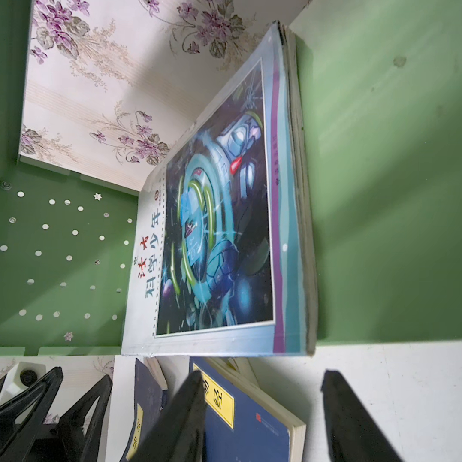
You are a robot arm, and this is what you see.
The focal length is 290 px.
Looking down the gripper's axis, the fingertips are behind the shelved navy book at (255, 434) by 0.10 meters.
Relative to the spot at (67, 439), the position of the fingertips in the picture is higher.
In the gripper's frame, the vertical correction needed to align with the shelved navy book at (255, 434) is 0.20 meters down.
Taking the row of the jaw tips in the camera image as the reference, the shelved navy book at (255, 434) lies below it.
